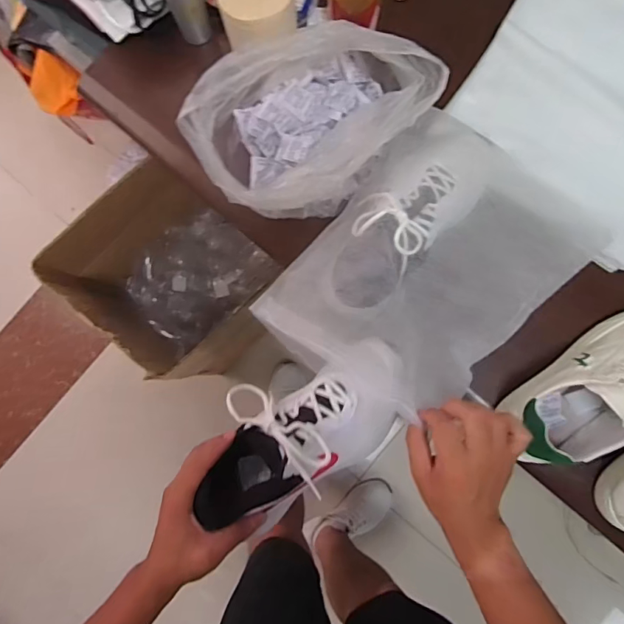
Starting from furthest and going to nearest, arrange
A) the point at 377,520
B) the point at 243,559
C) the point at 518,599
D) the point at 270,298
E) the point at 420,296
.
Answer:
the point at 377,520
the point at 243,559
the point at 270,298
the point at 420,296
the point at 518,599

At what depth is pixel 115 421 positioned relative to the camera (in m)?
1.483

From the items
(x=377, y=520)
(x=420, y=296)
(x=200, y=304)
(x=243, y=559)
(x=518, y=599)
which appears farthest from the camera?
(x=377, y=520)

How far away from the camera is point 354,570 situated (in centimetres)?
105.2

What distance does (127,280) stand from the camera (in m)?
1.095

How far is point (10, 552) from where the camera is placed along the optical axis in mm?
1441

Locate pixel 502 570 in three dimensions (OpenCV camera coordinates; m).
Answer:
(0.177, 0.240, 0.440)

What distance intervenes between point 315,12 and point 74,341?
1195 millimetres

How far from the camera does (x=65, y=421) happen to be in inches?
57.39

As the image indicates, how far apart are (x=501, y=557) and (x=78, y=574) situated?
1453 millimetres

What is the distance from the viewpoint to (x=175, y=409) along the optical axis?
150.5cm

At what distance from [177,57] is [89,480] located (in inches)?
50.50

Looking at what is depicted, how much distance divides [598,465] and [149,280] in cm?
97.7

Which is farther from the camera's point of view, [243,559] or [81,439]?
[81,439]

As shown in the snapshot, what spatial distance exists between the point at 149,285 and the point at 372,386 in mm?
798

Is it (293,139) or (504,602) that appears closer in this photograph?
(504,602)

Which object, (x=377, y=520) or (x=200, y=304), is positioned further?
(x=377, y=520)

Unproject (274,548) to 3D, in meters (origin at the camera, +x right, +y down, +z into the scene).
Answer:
(-0.065, 0.402, 0.809)

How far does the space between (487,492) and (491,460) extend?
3.3 centimetres

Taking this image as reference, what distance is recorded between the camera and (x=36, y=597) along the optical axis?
1.423 m

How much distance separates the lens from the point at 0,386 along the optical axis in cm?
145.7

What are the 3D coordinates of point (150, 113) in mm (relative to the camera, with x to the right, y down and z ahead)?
(-256, -315, 753)

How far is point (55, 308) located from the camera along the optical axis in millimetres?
1479
